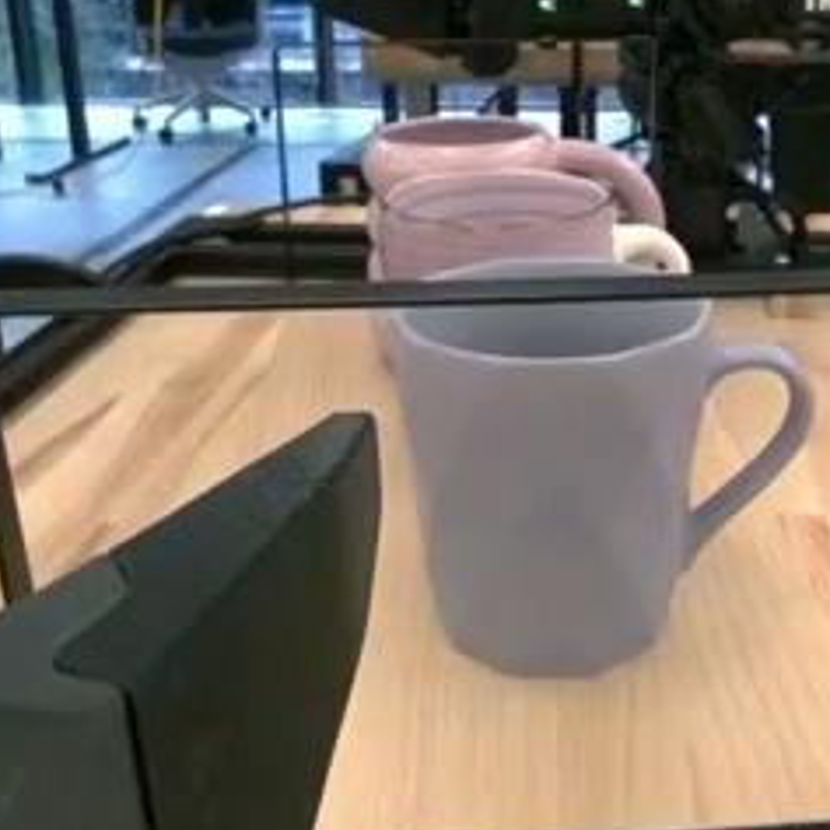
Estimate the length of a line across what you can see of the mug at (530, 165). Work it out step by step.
True span ~ 12.1 cm
Opposite edges: (368, 145), (649, 181)
Apparent span = sqrt((649 - 368)**2 + (181 - 145)**2) = 283 px
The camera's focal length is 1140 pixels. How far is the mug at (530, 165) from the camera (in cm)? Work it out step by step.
Depth = focal length * true span / apparent span = 1140 * 12.1 / 283 = 48.7 cm
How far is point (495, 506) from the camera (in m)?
0.297
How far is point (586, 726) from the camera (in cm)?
29.9
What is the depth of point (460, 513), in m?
0.303
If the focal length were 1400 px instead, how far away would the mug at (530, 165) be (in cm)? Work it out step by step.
Depth = focal length * true span / apparent span = 1400 * 12.1 / 283 = 59.9 cm
